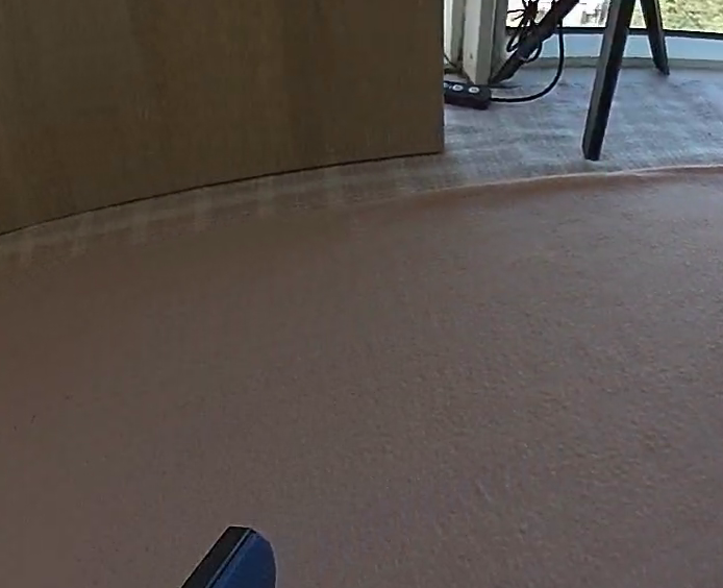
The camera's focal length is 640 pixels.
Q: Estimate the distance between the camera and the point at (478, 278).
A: The point at (478, 278) lies at roughly 14.8 in from the camera.
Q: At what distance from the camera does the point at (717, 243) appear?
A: As far as I can tell, the point at (717, 243) is 15.1 in from the camera.
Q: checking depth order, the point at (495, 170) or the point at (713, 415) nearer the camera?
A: Comparing the point at (495, 170) with the point at (713, 415), the nearer to the camera is the point at (713, 415).
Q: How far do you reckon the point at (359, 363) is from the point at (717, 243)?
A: A string stretched from the point at (359, 363) to the point at (717, 243) would measure 10.0 in.
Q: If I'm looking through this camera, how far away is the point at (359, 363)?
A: The point at (359, 363) lies at roughly 13.3 in from the camera.
